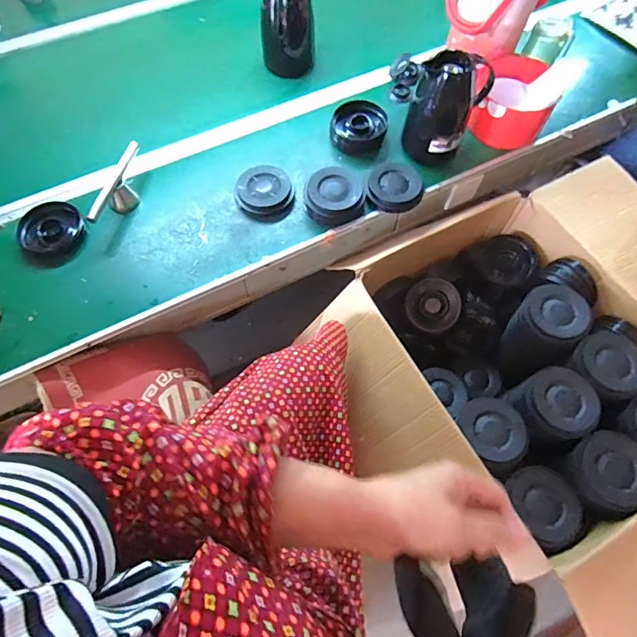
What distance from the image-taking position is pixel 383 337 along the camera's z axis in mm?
830

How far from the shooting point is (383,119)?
3.202ft

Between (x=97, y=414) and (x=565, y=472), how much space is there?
2.464ft

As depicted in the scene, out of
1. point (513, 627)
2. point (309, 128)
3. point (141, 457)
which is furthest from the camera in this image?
point (309, 128)

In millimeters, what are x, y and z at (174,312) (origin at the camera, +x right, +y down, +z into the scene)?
(-280, -11, 849)

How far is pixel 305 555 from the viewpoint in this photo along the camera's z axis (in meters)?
0.467

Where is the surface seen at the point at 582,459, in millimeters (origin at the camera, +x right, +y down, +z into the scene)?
(443, 235, 742)

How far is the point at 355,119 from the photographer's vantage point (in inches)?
38.15

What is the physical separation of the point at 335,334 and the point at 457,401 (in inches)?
13.81

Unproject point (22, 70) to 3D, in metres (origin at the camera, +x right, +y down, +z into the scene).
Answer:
(-0.768, -0.645, 1.126)

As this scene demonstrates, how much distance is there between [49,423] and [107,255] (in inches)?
24.39

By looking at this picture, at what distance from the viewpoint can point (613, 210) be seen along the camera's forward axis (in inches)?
37.12

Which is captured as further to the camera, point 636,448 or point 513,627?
point 636,448

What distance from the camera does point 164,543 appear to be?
31.3 cm

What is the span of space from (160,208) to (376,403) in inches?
23.29

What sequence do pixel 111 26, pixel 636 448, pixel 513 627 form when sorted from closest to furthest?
1. pixel 513 627
2. pixel 636 448
3. pixel 111 26

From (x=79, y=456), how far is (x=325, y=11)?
49.90 inches

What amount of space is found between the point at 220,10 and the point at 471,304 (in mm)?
1034

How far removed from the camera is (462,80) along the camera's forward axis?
0.830m

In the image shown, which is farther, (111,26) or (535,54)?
(111,26)

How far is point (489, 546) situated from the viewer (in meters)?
0.334

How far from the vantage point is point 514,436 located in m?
0.785
